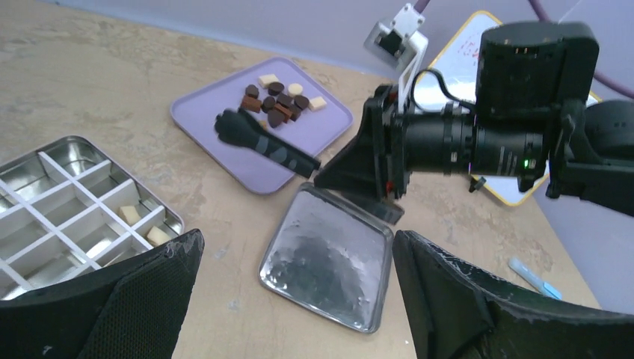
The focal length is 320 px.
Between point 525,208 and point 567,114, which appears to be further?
point 525,208

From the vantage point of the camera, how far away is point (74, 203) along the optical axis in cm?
36.7

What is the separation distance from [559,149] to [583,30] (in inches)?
3.07

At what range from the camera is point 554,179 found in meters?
0.238

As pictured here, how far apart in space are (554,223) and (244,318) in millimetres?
789

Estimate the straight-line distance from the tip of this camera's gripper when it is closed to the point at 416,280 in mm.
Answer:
52

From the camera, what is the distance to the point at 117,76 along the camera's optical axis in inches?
19.95

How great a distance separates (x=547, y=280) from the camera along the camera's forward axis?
661 millimetres

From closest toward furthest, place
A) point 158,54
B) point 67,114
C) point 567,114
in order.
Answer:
point 567,114
point 67,114
point 158,54

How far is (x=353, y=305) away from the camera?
0.451m

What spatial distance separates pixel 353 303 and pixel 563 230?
636mm

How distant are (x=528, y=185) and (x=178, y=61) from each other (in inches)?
22.67

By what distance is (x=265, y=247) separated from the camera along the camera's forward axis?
17.79 inches

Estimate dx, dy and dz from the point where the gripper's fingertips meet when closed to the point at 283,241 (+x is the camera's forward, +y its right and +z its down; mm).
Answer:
(315, -47, 59)

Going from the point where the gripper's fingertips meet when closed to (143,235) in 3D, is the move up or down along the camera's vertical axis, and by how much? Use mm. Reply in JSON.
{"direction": "down", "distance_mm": 35}

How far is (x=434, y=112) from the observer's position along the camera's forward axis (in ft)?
0.933

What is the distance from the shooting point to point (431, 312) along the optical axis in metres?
0.116

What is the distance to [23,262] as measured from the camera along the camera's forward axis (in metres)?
0.305

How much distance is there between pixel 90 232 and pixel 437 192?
59.3cm

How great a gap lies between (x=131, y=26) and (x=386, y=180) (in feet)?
1.854

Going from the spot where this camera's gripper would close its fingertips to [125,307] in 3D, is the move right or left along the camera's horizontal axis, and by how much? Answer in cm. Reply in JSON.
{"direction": "left", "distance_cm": 4.7}

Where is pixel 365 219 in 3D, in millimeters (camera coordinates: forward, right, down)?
(545, 74, 62)

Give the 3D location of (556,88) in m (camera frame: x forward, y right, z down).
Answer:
(0.222, 0.164, -0.066)

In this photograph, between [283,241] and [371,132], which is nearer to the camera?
[371,132]

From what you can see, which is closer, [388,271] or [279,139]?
[279,139]

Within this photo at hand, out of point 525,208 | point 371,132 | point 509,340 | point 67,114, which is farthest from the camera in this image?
point 525,208

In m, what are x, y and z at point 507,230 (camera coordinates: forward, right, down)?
(0.695, 0.405, 0.105)
